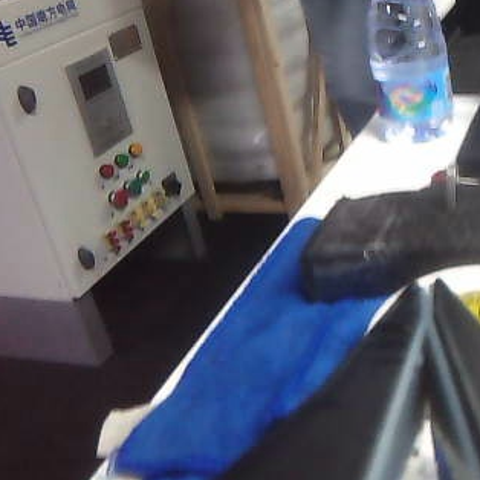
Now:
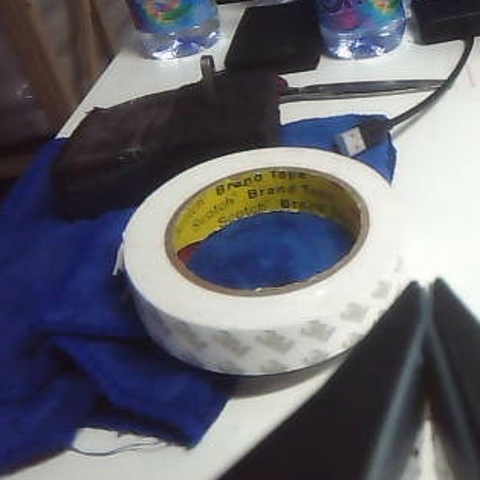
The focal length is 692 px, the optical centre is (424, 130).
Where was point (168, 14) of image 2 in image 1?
[410, 106]
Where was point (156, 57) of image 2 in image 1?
[393, 141]
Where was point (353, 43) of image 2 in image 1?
out of view
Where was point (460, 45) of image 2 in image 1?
out of view
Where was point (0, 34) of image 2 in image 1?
[250, 88]
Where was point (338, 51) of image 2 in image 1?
out of view
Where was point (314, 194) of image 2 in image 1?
out of view
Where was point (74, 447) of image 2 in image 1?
out of view
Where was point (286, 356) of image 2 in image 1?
out of view
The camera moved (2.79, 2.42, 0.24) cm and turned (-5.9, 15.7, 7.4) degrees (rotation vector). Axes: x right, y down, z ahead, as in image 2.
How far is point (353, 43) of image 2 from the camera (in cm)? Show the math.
In image 1: out of view, so can't triangulate
Depth: about 51.2 cm
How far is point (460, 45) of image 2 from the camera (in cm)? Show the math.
In image 1: out of view, so can't triangulate
Depth: about 51.7 cm
